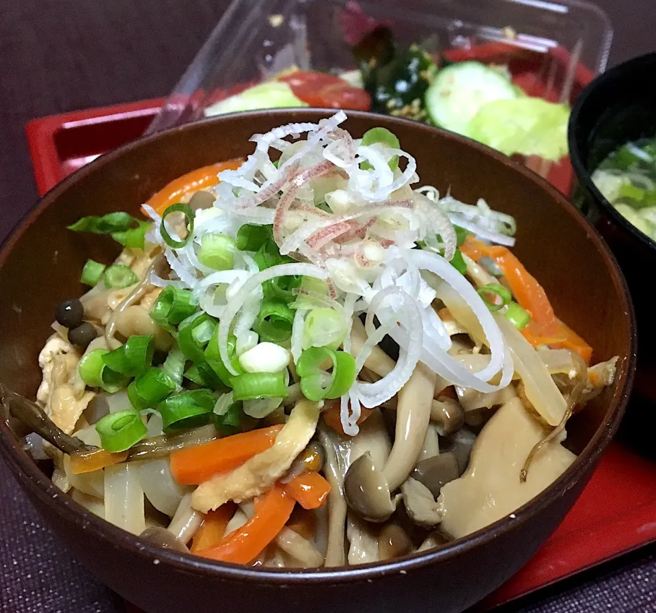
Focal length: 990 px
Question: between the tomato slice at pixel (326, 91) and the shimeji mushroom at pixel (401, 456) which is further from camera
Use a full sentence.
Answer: Comparing the tomato slice at pixel (326, 91) with the shimeji mushroom at pixel (401, 456), the object at greater depth is the tomato slice.

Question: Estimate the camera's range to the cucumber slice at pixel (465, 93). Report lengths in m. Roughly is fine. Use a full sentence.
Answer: The distance from the camera to the cucumber slice at pixel (465, 93) is 0.35 m.

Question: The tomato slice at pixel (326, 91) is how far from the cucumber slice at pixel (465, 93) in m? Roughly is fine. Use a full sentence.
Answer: distance from the cucumber slice at pixel (465, 93) to the tomato slice at pixel (326, 91) is roughly 0.05 m

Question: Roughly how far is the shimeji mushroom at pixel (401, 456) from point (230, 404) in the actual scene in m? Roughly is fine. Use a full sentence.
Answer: The shimeji mushroom at pixel (401, 456) and point (230, 404) sit about 0.03 m from each other.

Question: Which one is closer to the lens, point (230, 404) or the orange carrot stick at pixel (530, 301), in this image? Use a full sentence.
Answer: Of the orange carrot stick at pixel (530, 301) and point (230, 404), the one nearer the lens is point (230, 404).

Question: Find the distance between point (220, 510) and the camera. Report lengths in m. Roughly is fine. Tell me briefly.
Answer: Point (220, 510) is at a depth of 0.19 m.

